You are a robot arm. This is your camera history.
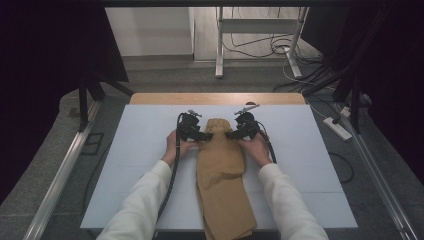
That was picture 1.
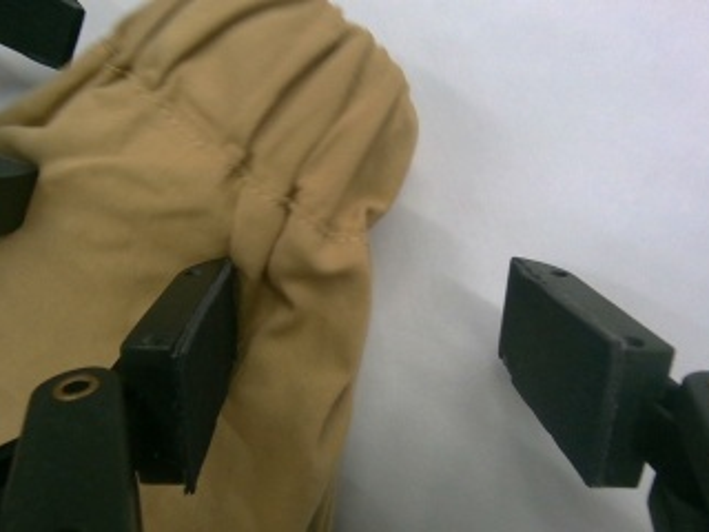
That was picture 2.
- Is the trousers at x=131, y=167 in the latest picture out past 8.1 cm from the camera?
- Yes.
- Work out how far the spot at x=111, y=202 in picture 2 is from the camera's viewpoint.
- 10 cm.
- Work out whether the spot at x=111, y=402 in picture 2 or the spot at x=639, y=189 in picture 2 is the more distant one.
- The spot at x=639, y=189 in picture 2.
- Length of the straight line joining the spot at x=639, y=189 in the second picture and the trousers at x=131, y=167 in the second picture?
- 13 cm.
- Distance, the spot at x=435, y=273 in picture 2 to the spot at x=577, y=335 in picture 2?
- 5 cm.
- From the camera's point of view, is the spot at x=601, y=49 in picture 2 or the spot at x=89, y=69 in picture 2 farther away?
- The spot at x=601, y=49 in picture 2.
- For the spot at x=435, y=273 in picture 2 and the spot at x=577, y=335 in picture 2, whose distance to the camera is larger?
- The spot at x=435, y=273 in picture 2.
